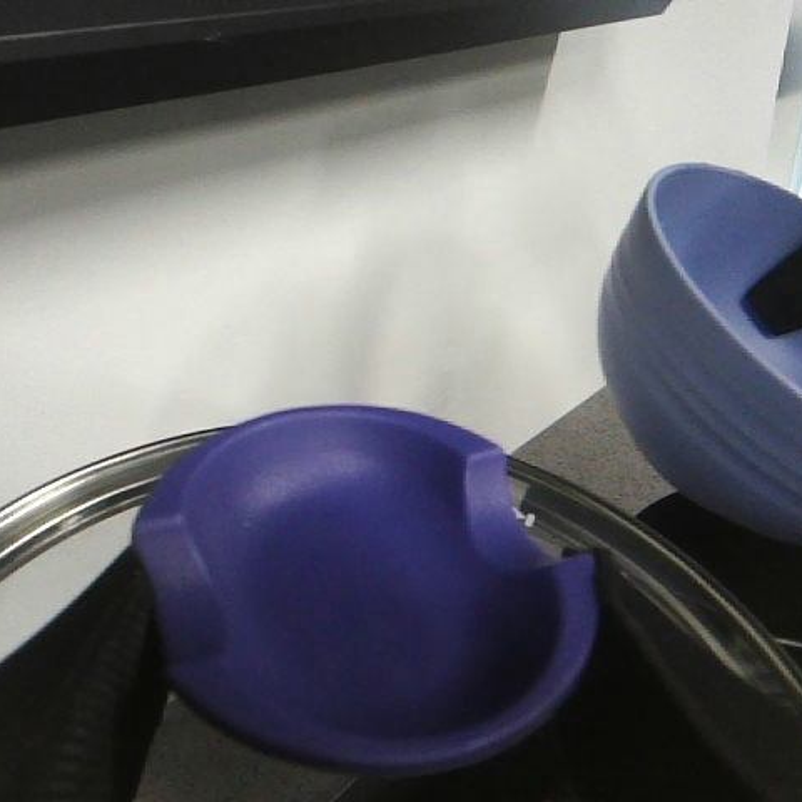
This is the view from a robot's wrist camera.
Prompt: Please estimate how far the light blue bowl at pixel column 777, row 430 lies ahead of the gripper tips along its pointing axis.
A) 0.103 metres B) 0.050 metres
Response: A)

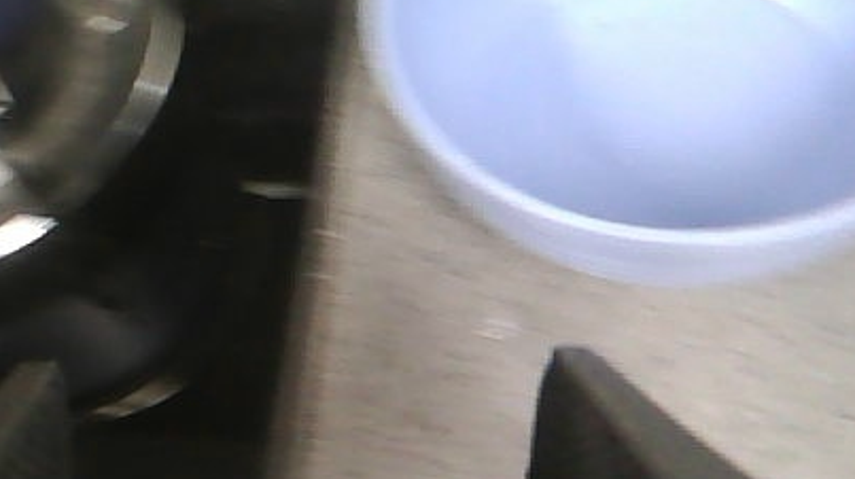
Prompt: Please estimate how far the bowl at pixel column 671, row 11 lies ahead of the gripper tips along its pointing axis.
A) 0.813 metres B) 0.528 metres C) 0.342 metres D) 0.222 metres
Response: D)

